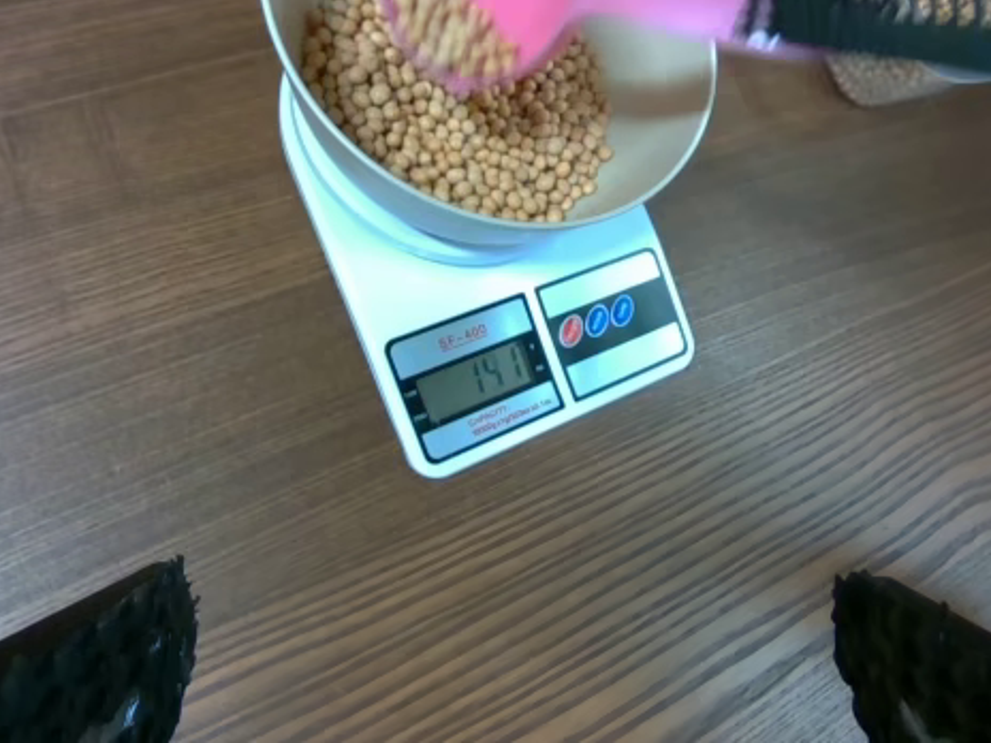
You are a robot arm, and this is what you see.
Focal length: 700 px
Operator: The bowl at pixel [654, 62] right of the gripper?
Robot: Yes
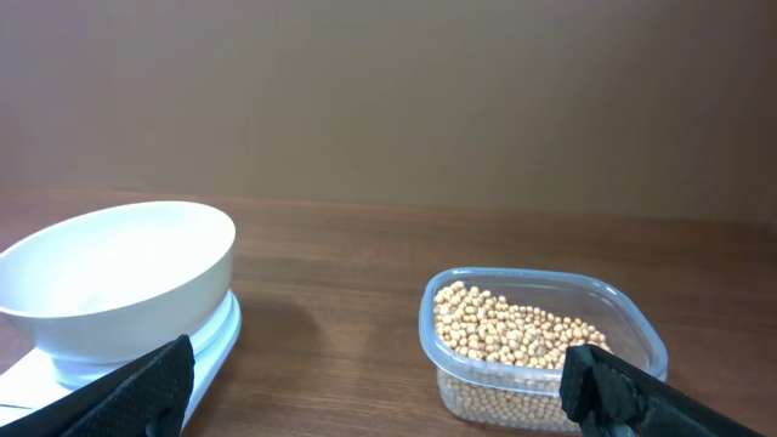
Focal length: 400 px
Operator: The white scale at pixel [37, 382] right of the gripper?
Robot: No
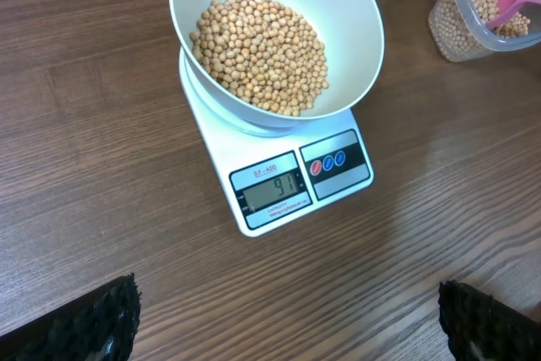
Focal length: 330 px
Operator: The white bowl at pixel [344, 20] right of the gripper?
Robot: Yes
